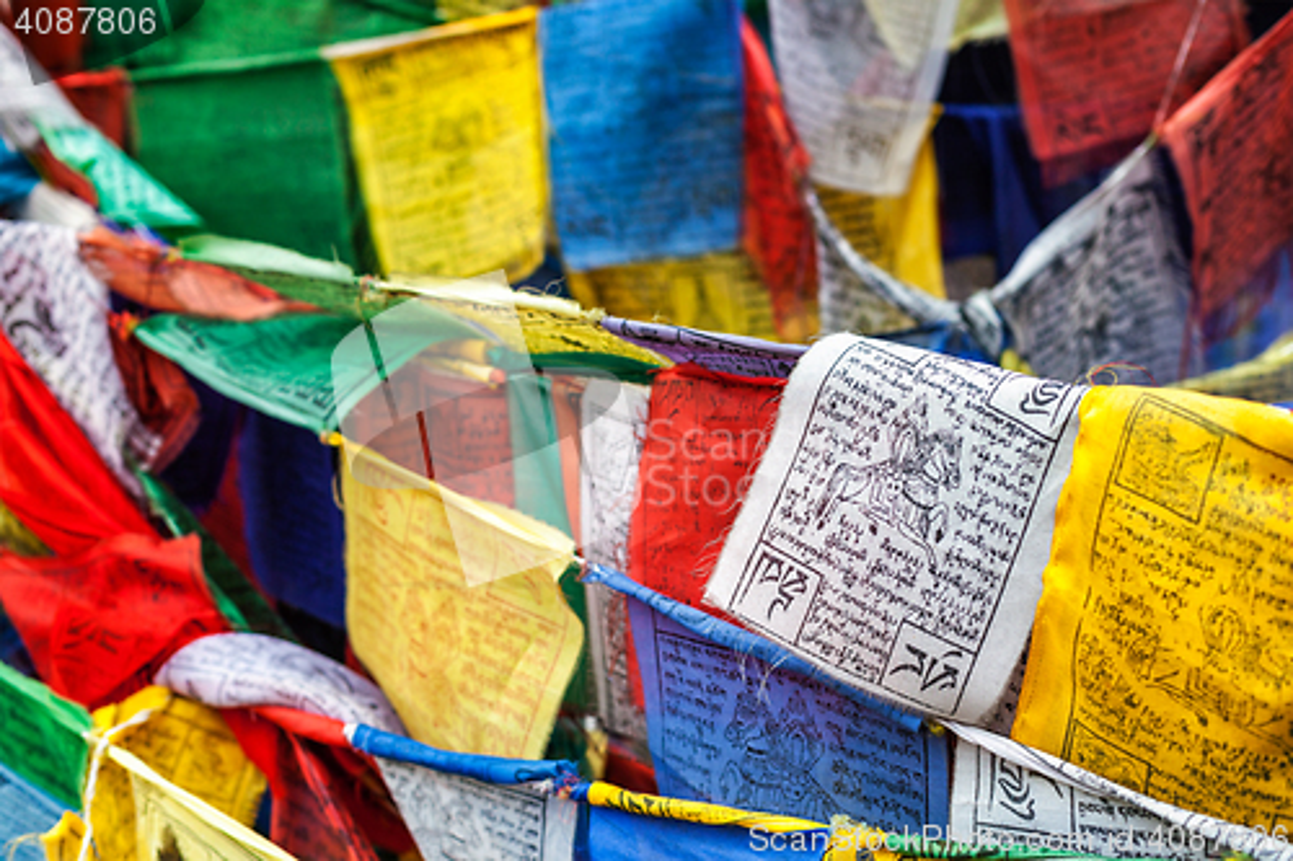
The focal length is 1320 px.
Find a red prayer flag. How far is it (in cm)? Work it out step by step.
Location: (777, 197)
Endpoints: (748, 21), (797, 340)
Span in the image = √((797 − 748)² + (340 − 21)²) = 323 px
Real span ≈ 30.9 cm
Depth = focal length × real span / span in the image = 1320 × 30.9 / 323 = 126.3 cm
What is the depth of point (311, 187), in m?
1.33
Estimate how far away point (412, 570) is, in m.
0.85
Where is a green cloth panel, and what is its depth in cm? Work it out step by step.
Location: (298, 358)
Endpoints: (148, 347), (479, 334)
Span in the image = √((479 − 148)² + (347 − 334)²) = 331 px
Real span ≈ 22.7 cm
Depth = focal length × real span / span in the image = 1320 × 22.7 / 331 = 90.5 cm
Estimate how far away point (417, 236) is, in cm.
130.3
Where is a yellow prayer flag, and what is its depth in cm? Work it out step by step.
Location: (456, 621)
Endpoints: (363, 451), (539, 756)
Span in the image = √((539 − 363)² + (756 − 451)²) = 352 px
Real span ≈ 22.2 cm
Depth = focal length × real span / span in the image = 1320 × 22.2 / 352 = 83.2 cm
